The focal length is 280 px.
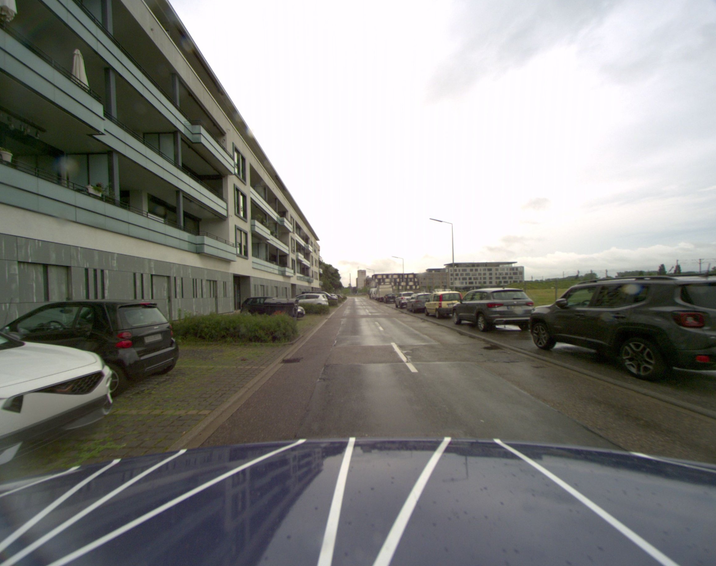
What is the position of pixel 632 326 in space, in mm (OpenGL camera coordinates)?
(4503, -723, -4707)

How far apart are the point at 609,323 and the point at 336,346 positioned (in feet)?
21.5

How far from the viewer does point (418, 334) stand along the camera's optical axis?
11.4 m

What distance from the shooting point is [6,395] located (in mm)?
2409

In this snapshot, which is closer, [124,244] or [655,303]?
[655,303]

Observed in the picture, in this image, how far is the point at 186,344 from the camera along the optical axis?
9.02m

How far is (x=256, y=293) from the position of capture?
2861 centimetres

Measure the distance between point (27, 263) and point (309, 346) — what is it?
901 cm

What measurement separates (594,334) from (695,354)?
1460 millimetres

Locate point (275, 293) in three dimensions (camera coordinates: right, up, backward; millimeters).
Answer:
(-10547, -1370, -35155)

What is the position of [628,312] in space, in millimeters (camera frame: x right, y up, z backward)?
(4590, -518, -4876)

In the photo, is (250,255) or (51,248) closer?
(51,248)

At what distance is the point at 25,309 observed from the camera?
8.49 m

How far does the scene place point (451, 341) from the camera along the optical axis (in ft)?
31.4

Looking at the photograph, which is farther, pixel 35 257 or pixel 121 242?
pixel 121 242

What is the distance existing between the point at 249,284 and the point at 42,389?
84.4 feet

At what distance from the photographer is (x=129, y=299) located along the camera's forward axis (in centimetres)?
1232

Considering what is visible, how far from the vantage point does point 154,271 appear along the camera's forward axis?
14013 mm

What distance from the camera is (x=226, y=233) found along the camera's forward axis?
74.9 ft

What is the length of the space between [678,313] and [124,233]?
17.3 m

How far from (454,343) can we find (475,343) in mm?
633

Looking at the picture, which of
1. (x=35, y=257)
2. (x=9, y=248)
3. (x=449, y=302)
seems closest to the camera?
(x=9, y=248)

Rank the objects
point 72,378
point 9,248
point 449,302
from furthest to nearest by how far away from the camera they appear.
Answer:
point 449,302 → point 9,248 → point 72,378
